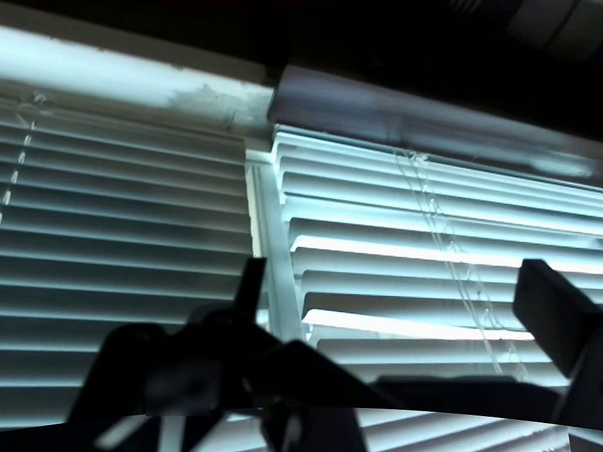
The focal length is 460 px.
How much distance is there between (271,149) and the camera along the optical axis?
505 millimetres

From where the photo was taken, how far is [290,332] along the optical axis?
1.291 feet

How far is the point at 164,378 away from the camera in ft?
0.349

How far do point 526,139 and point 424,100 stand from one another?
155 millimetres

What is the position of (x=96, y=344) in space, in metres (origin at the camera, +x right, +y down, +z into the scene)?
(-0.147, 0.085, 0.330)

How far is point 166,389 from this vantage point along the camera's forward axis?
11.0 centimetres

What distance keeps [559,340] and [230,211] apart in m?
0.336

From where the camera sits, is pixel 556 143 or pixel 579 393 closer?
pixel 579 393

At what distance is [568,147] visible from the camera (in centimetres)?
56.0

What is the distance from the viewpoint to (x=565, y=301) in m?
0.130

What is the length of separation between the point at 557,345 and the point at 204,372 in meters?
0.100

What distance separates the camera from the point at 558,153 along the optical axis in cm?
57.1

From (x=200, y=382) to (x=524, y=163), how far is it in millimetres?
577

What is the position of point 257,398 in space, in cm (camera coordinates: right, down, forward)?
(-0.9, 3.6, 9.7)

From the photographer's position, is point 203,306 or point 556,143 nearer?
point 203,306

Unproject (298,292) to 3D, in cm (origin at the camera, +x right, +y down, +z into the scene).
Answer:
(-0.3, 6.0, 41.7)

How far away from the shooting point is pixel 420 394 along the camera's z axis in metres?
0.093

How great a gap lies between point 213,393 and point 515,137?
53.0 centimetres

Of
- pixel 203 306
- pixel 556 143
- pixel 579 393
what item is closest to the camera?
pixel 579 393

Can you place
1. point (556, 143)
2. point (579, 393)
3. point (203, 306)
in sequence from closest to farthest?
point (579, 393) < point (203, 306) < point (556, 143)

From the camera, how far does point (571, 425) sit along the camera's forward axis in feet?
0.238
